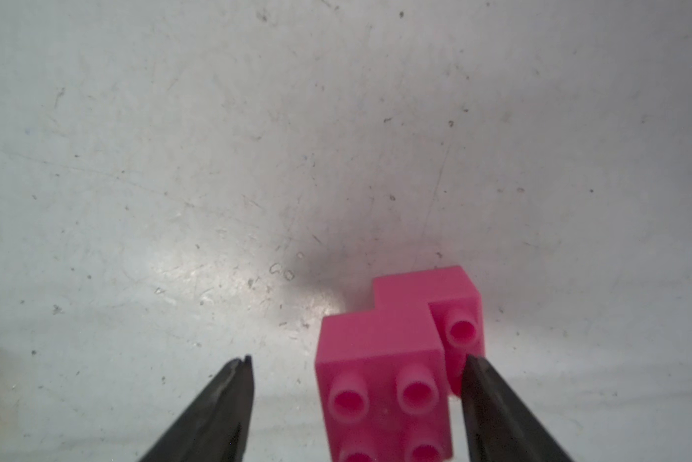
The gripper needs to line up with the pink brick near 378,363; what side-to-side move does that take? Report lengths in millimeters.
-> Right by 5 mm.
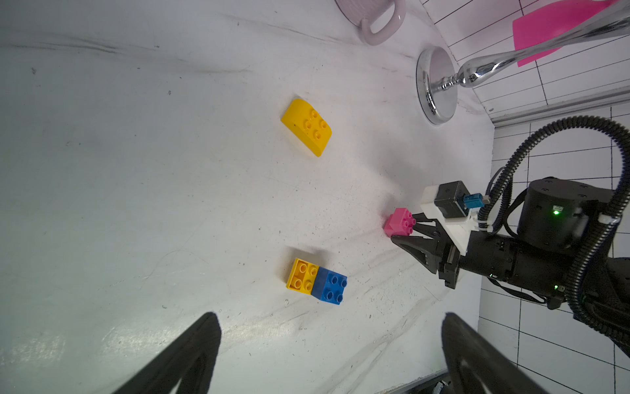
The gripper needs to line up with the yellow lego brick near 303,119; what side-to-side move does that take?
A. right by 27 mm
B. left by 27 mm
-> B. left by 27 mm
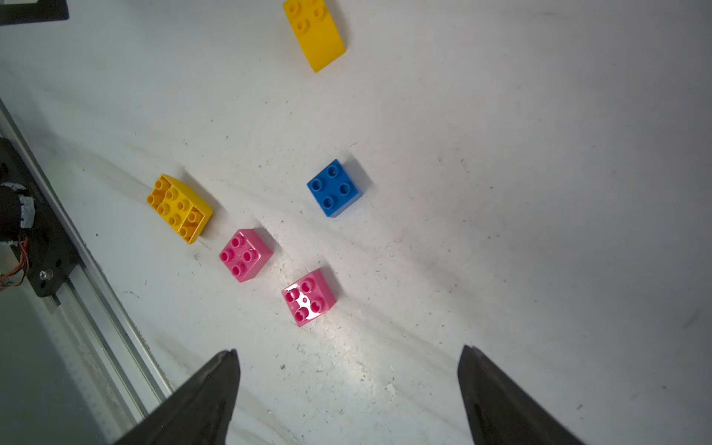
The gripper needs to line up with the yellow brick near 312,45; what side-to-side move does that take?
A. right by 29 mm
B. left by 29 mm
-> B. left by 29 mm
